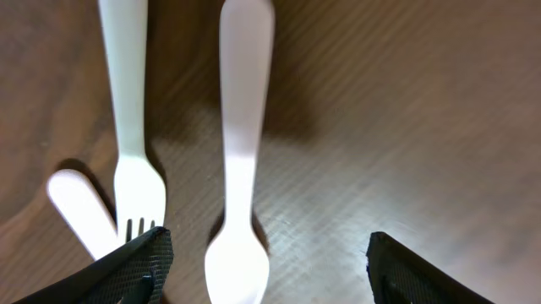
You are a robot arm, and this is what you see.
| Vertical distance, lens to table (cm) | 12.8 |
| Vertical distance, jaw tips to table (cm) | 4.5 |
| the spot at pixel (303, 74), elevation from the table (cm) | 0.0 |
